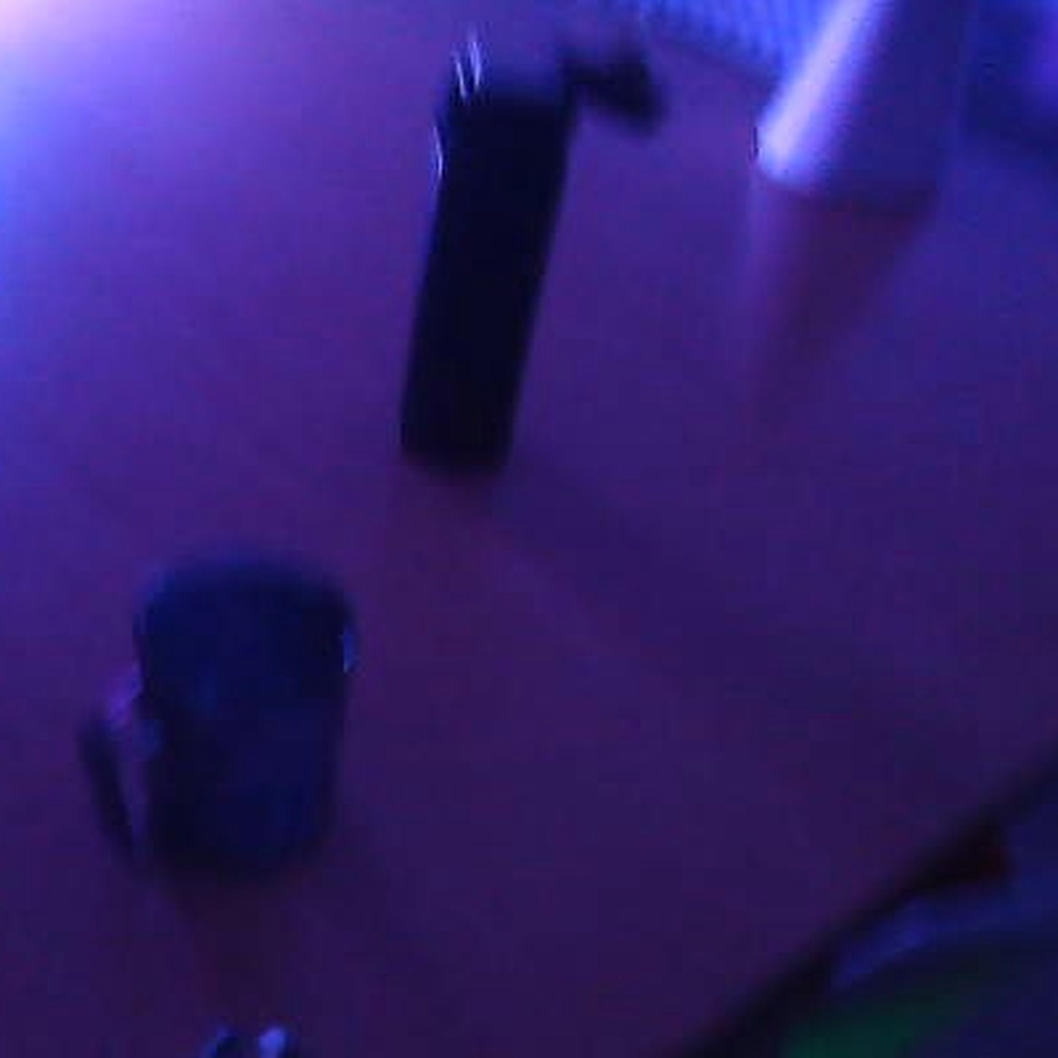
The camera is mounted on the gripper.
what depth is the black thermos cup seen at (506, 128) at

That's 55.7 centimeters.

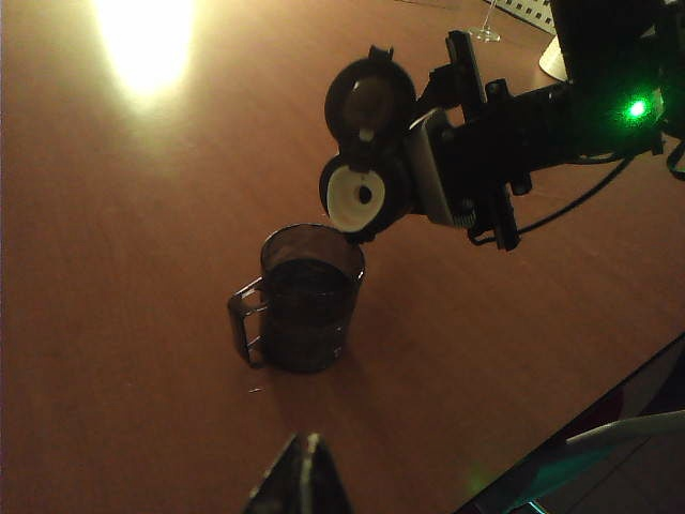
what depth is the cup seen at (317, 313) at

That's 34.9 centimeters.

